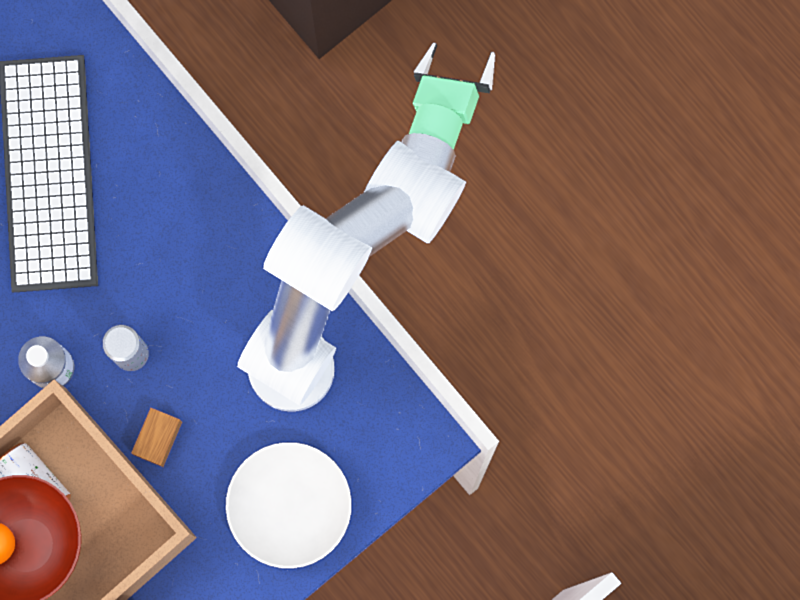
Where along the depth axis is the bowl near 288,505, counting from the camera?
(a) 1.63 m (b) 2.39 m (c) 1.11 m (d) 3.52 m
(d) 3.52 m
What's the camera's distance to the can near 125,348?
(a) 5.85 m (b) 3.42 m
(b) 3.42 m
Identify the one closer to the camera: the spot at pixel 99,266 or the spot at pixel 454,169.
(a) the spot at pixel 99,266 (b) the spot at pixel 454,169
(a) the spot at pixel 99,266
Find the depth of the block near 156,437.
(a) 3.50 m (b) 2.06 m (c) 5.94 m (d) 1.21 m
(a) 3.50 m
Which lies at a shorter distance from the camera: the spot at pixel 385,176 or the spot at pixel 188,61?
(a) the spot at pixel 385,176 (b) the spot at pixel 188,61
(a) the spot at pixel 385,176
